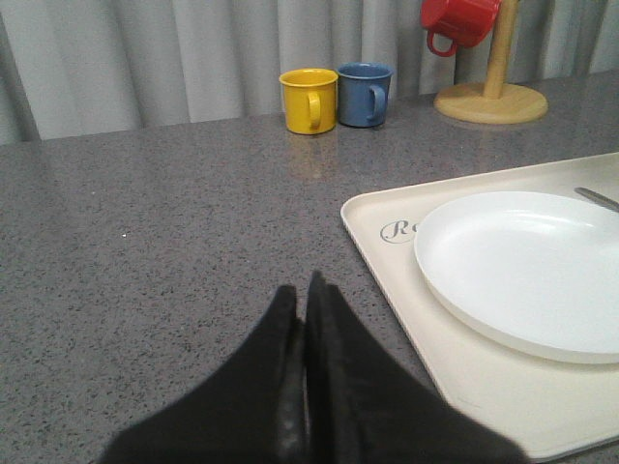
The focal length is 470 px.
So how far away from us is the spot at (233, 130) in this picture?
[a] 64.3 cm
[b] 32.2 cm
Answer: [a] 64.3 cm
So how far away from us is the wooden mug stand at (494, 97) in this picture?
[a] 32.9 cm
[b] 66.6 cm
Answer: [b] 66.6 cm
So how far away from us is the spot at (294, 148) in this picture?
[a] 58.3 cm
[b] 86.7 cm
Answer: [a] 58.3 cm
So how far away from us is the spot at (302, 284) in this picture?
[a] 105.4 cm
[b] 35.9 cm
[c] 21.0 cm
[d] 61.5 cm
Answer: [b] 35.9 cm
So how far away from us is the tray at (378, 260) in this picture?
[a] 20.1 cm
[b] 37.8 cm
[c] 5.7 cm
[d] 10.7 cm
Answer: [b] 37.8 cm
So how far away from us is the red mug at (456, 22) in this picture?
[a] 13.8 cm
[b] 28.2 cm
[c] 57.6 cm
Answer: [c] 57.6 cm
